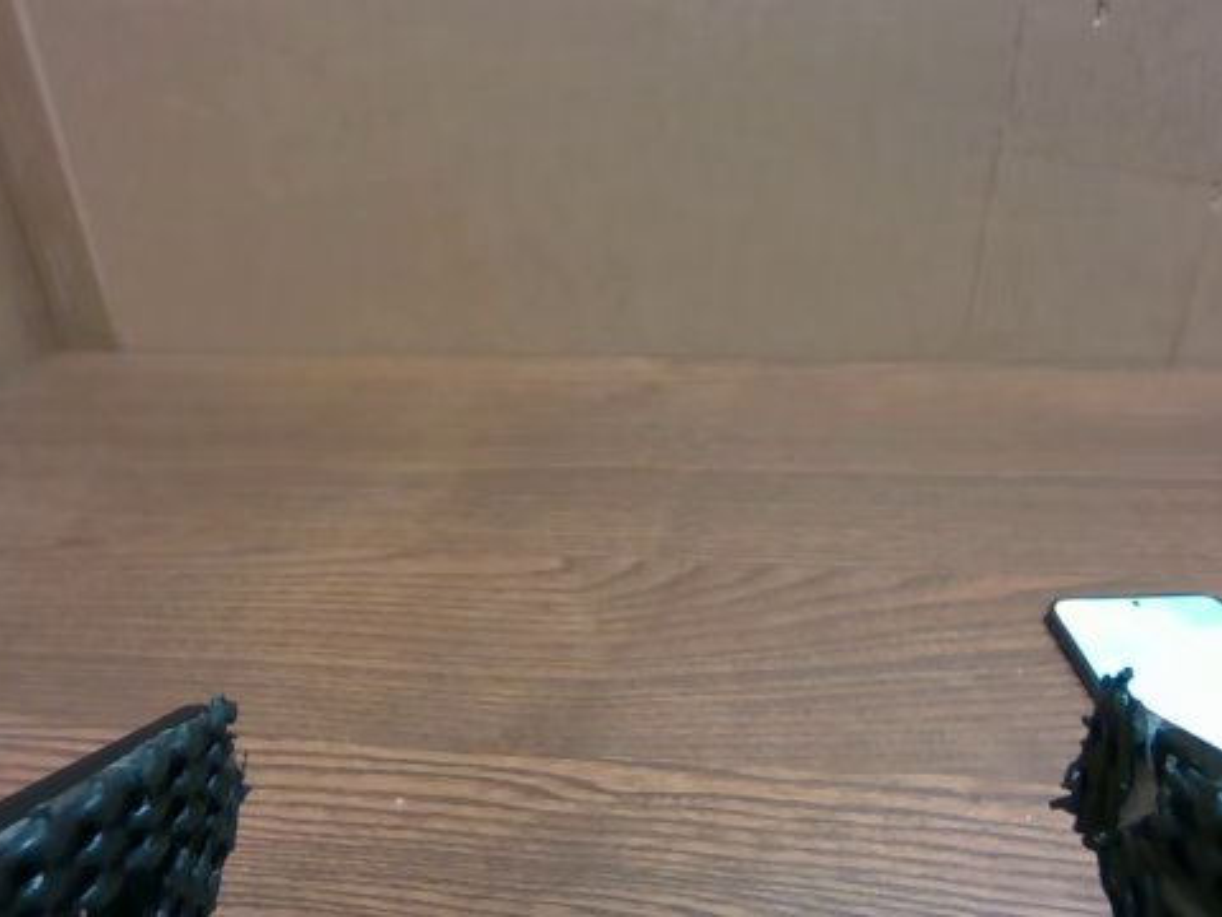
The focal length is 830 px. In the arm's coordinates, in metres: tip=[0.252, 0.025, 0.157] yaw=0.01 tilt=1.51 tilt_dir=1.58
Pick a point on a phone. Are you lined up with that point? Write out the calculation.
Phone: pixel (1210, 683)
Spot straight below the gripper: below the picture
Gap right in the picture ~ 0.217 m
Gap up in the picture ~ 0.163 m
Picture right, in the arm's axes = (cos(yaw), sin(yaw)) = (cos(0.01), sin(0.01)) = (1.000, 0.010)
Picture up, in the arm's axes = (-sin(yaw), cos(yaw)) = (-0.010, 1.000)
Move = gap right * picture right + gap up * picture up = 0.217 * (1.000, 0.010) + 0.163 * (-0.010, 1.000) = (0.215, 0.165) m
Target = tip + move = (0.252, 0.025) + (0.215, 0.165) = (0.467, 0.190) m
Length of the move = sqrt(0.215**2 + 0.165**2) = 0.271 m
Lined up (within 0.02 m)? 0.271 >= 0.02, so no
